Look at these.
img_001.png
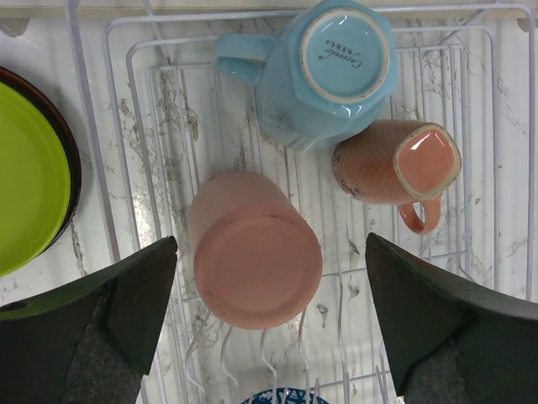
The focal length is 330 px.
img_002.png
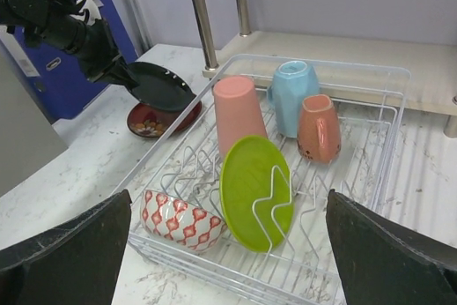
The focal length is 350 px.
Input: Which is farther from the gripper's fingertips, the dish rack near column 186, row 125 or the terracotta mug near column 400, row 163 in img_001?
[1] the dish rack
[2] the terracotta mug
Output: 1
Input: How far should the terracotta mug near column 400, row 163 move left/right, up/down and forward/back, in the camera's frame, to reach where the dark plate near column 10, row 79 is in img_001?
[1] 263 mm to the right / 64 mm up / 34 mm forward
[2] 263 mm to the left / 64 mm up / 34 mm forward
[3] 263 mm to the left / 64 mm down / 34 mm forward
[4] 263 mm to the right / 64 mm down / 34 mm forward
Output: 2
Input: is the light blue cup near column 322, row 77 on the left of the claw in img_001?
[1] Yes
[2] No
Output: 2
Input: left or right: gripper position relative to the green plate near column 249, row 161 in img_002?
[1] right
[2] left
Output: 2
